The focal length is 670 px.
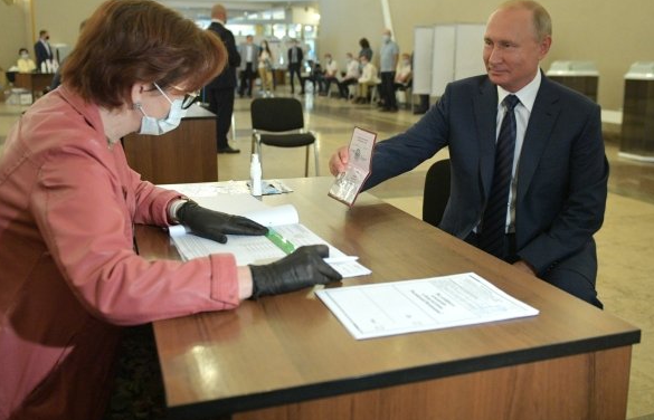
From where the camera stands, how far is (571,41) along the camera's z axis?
32.9 feet

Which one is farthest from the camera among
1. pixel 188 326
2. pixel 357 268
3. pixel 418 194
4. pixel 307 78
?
pixel 307 78

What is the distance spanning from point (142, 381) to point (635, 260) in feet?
10.1

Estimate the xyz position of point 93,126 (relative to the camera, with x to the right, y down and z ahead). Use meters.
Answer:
(-0.45, -0.16, 1.29)

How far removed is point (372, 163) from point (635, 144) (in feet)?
20.5

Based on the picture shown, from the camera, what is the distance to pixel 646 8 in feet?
28.1

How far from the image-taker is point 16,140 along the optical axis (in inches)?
49.1

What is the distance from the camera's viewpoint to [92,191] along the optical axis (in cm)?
114

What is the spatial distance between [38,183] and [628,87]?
760cm

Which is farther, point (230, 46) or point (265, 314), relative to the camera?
point (230, 46)

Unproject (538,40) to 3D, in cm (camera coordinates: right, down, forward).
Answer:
(67, -54, 211)

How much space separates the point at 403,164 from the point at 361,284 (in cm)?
104

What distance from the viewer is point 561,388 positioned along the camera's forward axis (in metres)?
1.11

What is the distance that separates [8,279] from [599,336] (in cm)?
104

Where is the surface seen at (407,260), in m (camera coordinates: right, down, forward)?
(0.18, 0.11, 1.50)

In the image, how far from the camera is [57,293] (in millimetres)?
1230

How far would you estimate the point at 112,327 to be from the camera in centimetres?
139

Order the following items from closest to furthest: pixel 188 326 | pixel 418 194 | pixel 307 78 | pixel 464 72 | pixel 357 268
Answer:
1. pixel 188 326
2. pixel 357 268
3. pixel 418 194
4. pixel 464 72
5. pixel 307 78

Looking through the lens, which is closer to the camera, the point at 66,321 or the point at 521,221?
the point at 66,321

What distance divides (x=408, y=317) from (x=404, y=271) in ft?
0.92

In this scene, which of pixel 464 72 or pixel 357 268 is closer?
pixel 357 268

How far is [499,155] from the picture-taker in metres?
2.14

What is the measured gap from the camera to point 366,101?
16.0 metres
